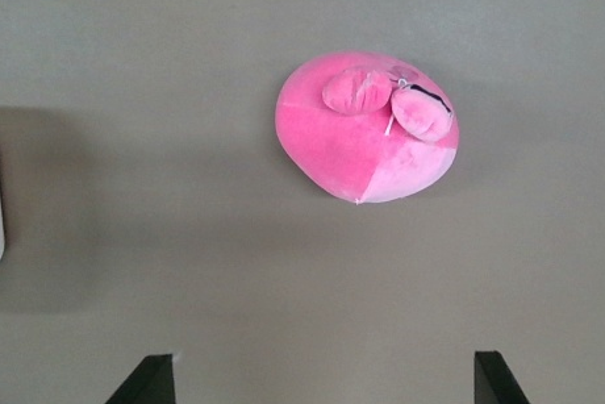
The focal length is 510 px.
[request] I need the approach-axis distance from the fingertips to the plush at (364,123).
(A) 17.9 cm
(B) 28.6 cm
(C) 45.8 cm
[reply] (B)
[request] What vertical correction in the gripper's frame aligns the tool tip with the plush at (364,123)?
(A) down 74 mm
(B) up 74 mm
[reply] (B)
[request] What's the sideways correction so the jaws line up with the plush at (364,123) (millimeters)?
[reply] right 19 mm
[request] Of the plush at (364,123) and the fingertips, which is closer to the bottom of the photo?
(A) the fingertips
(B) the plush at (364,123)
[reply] (A)
